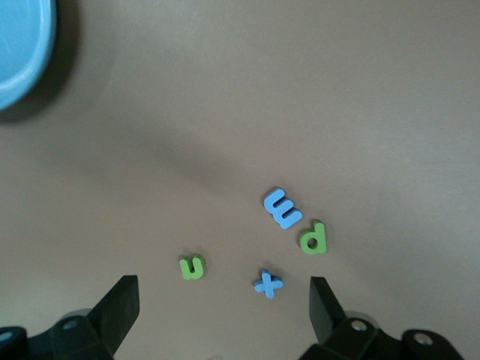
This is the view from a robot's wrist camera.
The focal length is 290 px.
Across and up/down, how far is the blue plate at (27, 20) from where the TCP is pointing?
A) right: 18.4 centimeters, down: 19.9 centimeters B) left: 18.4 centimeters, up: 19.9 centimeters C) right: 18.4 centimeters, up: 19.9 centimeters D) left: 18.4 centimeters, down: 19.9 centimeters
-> B
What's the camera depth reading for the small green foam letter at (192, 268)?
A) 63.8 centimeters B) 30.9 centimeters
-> B
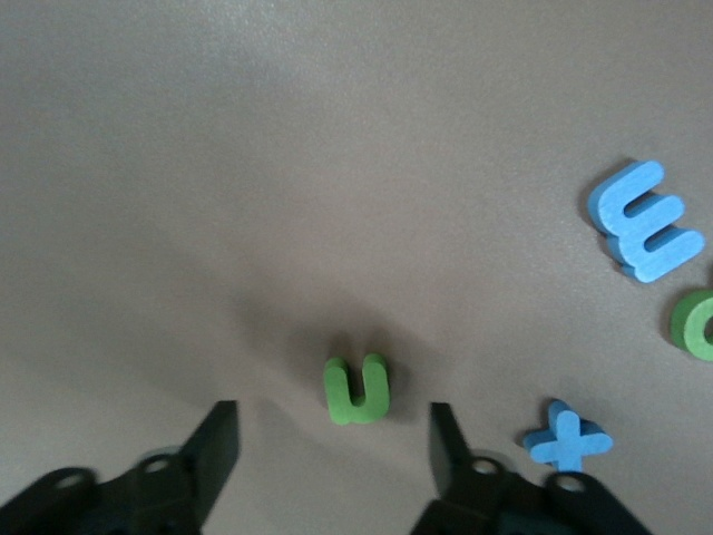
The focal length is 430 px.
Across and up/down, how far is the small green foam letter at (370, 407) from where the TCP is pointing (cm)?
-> right: 1.4 centimeters, up: 1.4 centimeters
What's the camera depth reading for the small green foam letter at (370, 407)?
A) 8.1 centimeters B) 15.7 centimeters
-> B
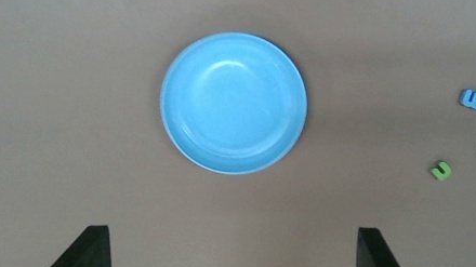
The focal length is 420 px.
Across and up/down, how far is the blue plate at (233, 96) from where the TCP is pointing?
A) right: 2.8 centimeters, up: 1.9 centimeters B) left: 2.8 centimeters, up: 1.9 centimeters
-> B
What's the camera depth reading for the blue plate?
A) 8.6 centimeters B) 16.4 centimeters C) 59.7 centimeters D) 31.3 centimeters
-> C
